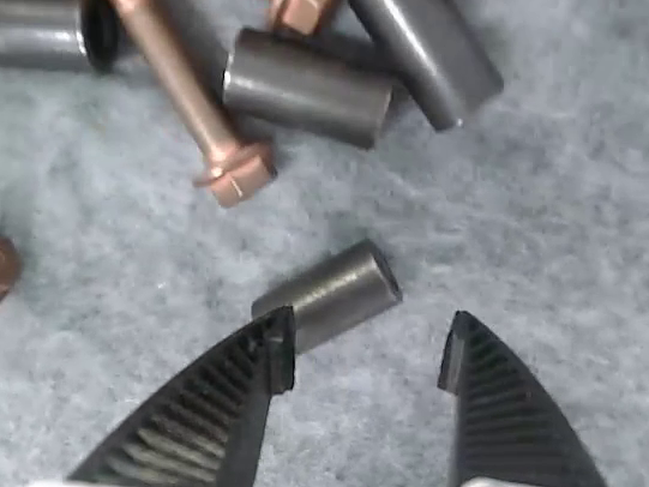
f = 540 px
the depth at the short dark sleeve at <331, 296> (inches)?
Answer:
5.0 inches from the camera.
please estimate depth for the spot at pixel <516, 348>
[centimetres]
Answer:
Looks like 14.6 centimetres.
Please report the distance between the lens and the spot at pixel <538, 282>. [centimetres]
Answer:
It's about 14.0 centimetres away.
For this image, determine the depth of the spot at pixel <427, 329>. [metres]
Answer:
The spot at pixel <427, 329> sits about 0.146 metres away.
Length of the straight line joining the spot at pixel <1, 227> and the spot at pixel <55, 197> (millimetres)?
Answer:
Somewhere around 17 millimetres.
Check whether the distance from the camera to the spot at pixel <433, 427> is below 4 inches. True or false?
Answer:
False
